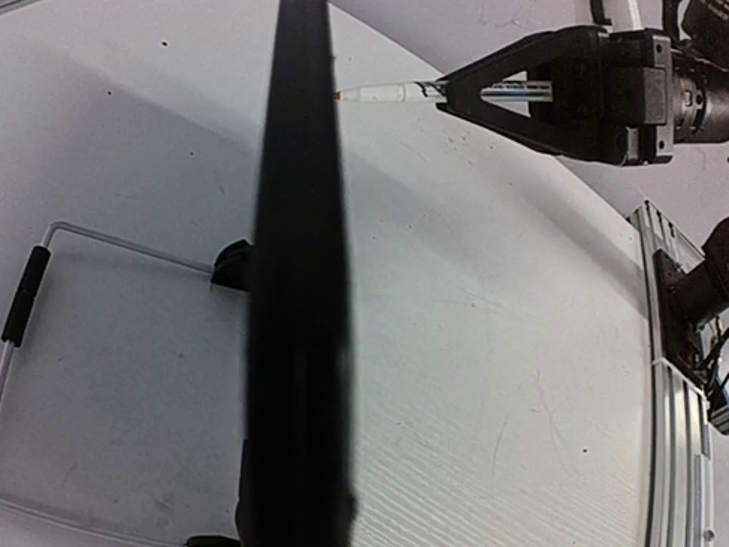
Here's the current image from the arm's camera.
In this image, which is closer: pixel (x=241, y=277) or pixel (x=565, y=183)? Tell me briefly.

Between pixel (x=241, y=277) and pixel (x=565, y=183), the one closer to the camera is pixel (x=241, y=277).

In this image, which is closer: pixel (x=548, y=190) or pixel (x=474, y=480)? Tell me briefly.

Between pixel (x=548, y=190) and pixel (x=474, y=480), the one closer to the camera is pixel (x=474, y=480).

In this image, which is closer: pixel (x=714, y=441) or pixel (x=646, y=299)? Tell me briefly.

Between pixel (x=714, y=441) and pixel (x=646, y=299), the one closer to the camera is pixel (x=714, y=441).

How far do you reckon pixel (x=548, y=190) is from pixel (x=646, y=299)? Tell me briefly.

Measured point to point, pixel (x=548, y=190) and pixel (x=646, y=299) are 17 centimetres apart.

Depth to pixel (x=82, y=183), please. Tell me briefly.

Pixel (x=82, y=183) appears at a camera distance of 28 centimetres.

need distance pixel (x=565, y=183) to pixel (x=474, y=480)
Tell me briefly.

Measured in 3D, the distance from pixel (x=565, y=183) to pixel (x=474, y=480) is 44 centimetres.

